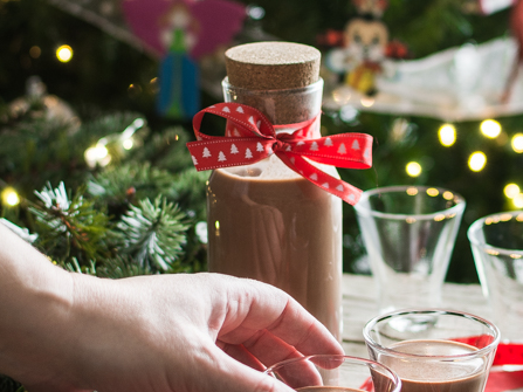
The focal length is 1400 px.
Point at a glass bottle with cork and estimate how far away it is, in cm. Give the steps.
Location: (274, 193)
Edge pixels: (263, 43), (337, 338)
Apparent size = sqrt((337 - 263)**2 + (338 - 43)**2) = 304 px
Physical size ~ 13.3 cm
Depth = focal length * physical size / apparent size = 1400 * 13.3 / 304 = 61.2 cm
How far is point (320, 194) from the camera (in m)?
0.613
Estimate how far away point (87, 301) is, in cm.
52.2
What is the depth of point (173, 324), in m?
0.527
